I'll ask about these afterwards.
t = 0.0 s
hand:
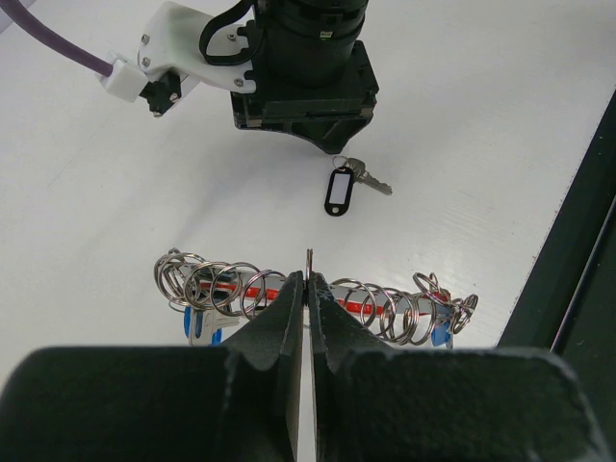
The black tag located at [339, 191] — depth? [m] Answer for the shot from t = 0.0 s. 0.335
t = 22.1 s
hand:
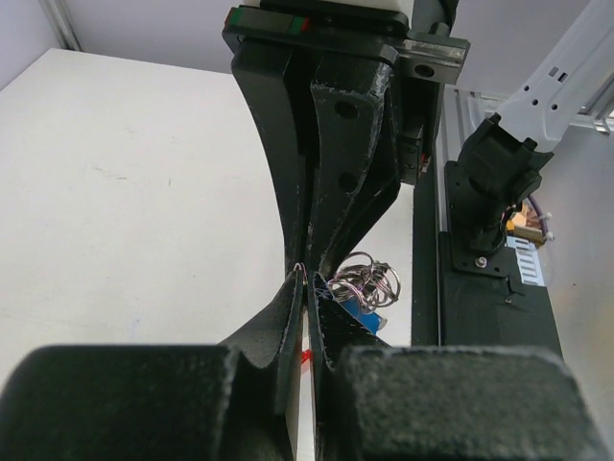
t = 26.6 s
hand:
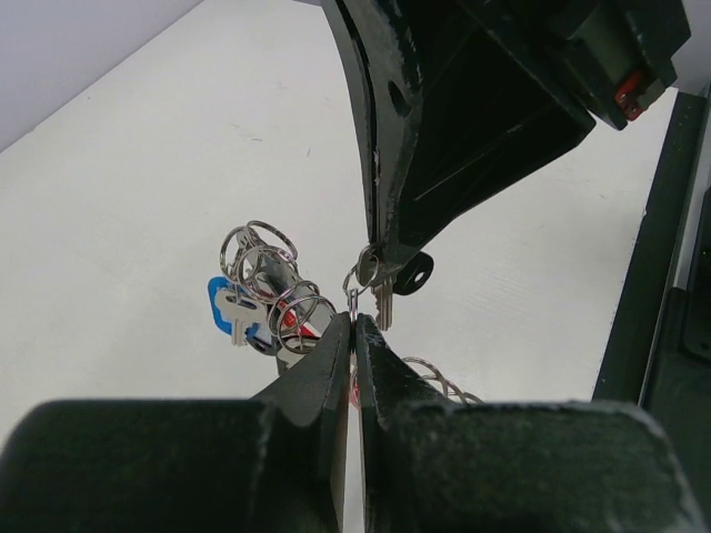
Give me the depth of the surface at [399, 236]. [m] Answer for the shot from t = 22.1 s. 0.499
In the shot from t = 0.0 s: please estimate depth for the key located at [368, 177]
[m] 0.336
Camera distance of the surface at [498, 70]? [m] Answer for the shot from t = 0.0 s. 0.357
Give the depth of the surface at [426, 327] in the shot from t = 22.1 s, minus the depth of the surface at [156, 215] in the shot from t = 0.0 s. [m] 0.070
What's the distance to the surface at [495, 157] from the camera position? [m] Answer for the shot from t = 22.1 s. 0.414
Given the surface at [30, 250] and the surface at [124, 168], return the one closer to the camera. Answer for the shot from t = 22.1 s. surface at [30, 250]
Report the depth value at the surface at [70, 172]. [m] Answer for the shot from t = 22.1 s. 0.534
